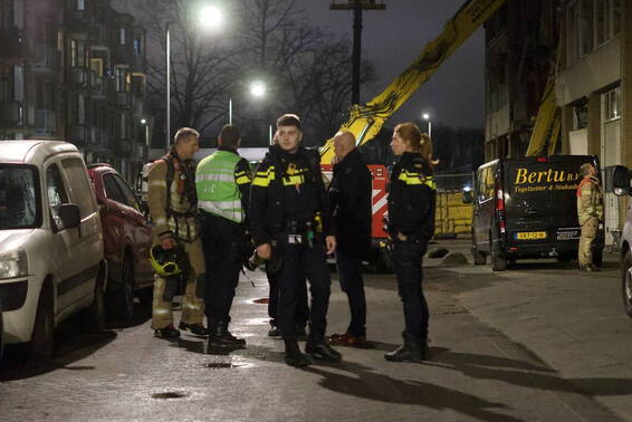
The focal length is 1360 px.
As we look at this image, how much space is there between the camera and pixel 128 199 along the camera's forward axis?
16.7 metres

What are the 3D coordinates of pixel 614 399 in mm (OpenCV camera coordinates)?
(1936, 1220, 8820)

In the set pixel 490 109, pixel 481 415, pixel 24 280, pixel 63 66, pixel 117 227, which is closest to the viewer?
pixel 481 415

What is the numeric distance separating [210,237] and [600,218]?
11.9 meters

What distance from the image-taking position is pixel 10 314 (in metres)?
10.6

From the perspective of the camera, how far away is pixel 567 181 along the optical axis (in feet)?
78.1

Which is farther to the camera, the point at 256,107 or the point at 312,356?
the point at 256,107

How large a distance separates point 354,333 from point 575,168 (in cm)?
1264

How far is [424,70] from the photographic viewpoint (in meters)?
30.7

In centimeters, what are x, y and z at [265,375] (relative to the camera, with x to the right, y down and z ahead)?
(-38, 123, 1011)

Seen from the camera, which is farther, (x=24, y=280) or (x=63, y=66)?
(x=63, y=66)

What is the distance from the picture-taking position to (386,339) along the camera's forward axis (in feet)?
41.8

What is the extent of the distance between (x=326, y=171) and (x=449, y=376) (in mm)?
16220

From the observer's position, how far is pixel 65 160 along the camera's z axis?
13015mm

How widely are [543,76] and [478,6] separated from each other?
21480mm

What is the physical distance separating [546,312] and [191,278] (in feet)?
14.0

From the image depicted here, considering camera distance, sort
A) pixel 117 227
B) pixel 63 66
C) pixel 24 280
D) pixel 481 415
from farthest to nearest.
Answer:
1. pixel 63 66
2. pixel 117 227
3. pixel 24 280
4. pixel 481 415

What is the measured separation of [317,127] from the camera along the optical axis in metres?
67.1

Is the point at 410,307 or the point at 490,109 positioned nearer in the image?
the point at 410,307

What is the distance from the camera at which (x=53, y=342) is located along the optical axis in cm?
1207

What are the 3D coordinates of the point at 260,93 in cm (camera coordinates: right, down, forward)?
(-236, -502, 5804)

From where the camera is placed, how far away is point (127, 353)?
463 inches

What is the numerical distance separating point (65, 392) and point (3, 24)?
50664 mm
